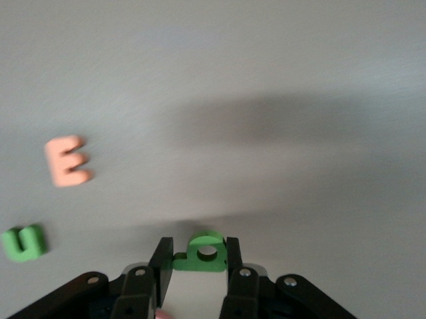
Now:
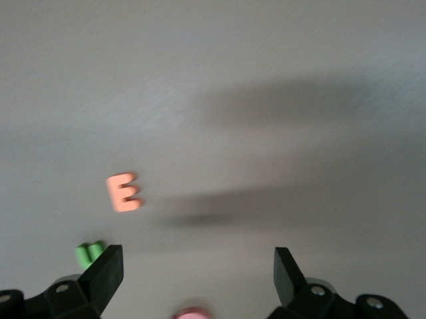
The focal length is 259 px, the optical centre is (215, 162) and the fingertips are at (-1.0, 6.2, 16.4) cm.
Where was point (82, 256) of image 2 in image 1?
[11, 242]
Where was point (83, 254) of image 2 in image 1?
[12, 241]
